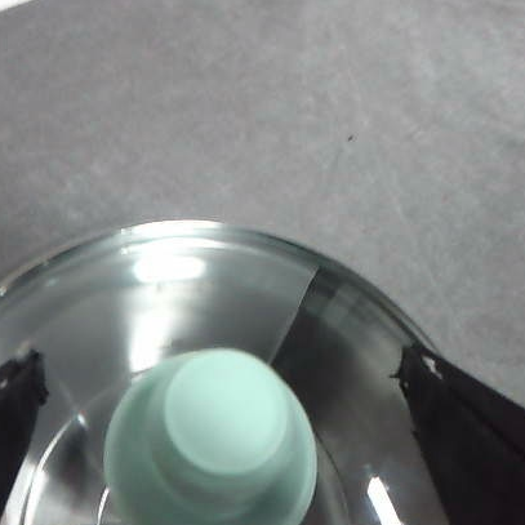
- The knob at (210,440) within 1.5 inches of the fingers' ends?
= Yes.
